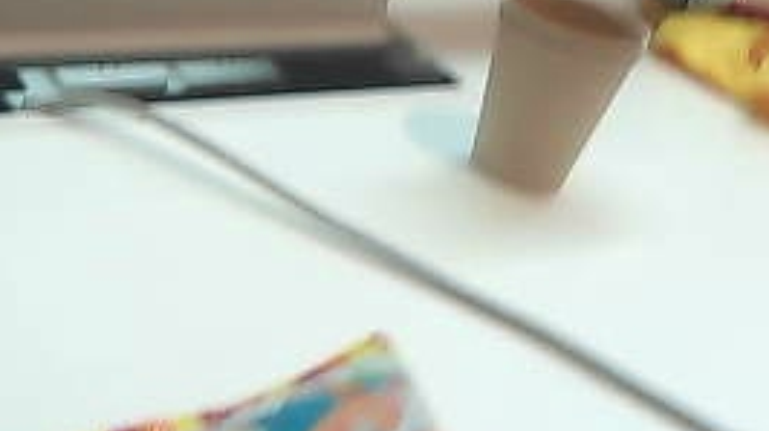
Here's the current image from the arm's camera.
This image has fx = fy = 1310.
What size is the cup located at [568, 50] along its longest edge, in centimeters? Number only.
10.7
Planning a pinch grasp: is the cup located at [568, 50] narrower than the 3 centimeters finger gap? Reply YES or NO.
NO
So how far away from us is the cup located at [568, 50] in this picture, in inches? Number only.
26.4
